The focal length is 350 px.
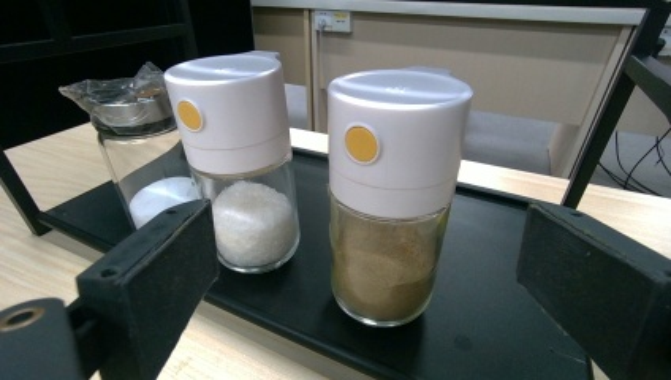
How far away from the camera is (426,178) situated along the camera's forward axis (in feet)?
0.448

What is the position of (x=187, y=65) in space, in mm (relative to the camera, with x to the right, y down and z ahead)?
(-79, -67, 183)

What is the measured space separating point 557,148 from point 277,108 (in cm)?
187.8

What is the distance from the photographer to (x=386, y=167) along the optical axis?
13.3 centimetres

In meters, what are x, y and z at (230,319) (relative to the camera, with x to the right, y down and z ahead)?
(-0.065, 0.080, 0.213)

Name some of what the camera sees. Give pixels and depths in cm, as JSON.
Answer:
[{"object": "brown-spice jar", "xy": [393, 197], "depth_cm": 14.0}]

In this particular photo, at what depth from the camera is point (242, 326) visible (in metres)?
0.208

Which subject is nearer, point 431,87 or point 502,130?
point 431,87

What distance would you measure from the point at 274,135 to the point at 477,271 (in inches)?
6.37

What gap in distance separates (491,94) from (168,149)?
4.787 ft

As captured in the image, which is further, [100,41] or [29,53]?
[100,41]

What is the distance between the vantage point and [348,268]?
17.4cm

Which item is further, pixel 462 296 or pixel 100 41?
pixel 100 41

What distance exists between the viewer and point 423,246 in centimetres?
16.0

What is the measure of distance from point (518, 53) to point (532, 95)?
179mm

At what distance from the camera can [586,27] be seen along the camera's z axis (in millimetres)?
1179

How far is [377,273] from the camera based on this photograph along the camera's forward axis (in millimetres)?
166

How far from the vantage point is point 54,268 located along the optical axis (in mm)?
249
